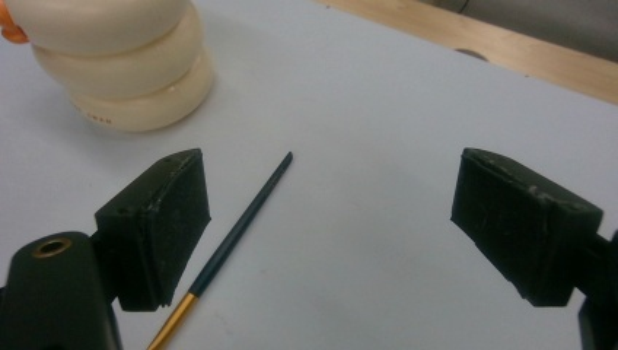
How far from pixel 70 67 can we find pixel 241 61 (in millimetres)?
131

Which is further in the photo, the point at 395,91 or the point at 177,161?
the point at 395,91

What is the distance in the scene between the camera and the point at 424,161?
9.05 inches

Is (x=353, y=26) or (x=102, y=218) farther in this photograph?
(x=353, y=26)

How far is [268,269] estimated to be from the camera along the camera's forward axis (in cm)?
18.5

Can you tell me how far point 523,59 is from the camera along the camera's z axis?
12.74 inches

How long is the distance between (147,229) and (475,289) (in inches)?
7.17

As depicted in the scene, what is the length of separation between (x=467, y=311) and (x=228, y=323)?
0.13 metres

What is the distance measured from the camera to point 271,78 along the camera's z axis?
271 mm

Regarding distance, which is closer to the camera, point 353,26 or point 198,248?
point 198,248

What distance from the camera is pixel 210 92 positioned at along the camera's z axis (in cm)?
25.9

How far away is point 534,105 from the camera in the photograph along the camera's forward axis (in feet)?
0.86

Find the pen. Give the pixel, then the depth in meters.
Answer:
(242, 219), 0.199 meters

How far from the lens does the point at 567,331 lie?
17.1 cm

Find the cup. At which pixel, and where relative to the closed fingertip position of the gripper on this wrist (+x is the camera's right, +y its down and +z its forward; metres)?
(124, 66), offset (-0.116, -0.069, 0.070)

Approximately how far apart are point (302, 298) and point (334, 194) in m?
0.07

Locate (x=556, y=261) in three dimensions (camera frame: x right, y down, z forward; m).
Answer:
(0.055, 0.019, 0.070)

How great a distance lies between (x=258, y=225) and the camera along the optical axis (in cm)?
19.9

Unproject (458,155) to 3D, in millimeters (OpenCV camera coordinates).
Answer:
(111, -14, 233)
